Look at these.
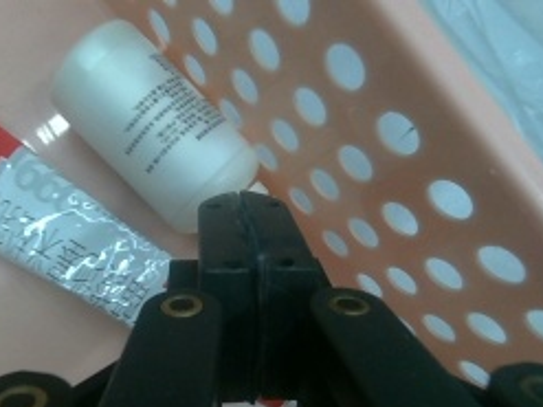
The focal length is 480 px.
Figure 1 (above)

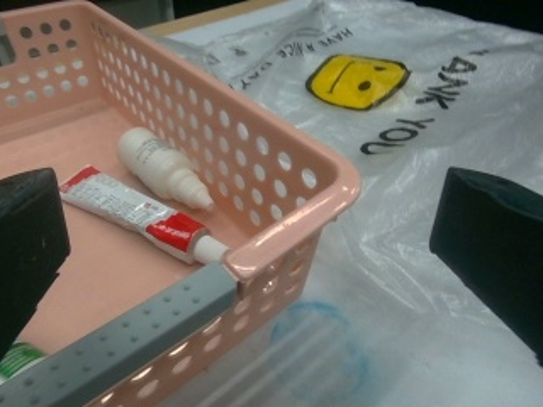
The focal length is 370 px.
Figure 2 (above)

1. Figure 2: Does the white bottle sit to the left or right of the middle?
Left
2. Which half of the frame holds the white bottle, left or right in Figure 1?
Left
